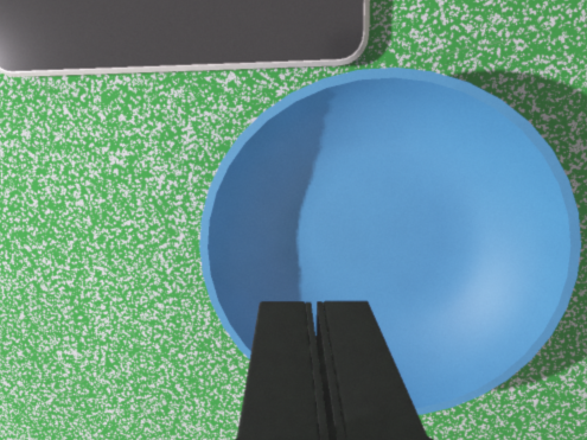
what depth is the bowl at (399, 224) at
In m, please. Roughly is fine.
The camera is 0.19 metres from the bowl at (399, 224).
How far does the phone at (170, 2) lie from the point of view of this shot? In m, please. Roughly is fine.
The depth is 0.17 metres.
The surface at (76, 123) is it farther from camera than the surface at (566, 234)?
Yes.
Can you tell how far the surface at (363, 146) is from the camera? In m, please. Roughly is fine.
Roughly 0.18 metres.
